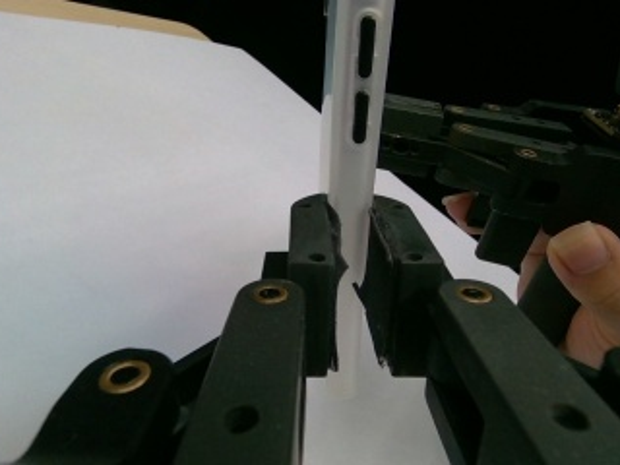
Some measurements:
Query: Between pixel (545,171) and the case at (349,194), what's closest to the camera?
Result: the case at (349,194)
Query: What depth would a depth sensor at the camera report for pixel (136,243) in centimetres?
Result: 24.1 centimetres
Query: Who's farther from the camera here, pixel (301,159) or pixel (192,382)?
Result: pixel (301,159)
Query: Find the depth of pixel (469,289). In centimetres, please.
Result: 7.6 centimetres
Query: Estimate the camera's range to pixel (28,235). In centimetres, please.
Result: 21.0 centimetres
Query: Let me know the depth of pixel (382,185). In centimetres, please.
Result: 47.5 centimetres
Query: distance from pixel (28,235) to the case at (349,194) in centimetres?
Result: 18.4 centimetres
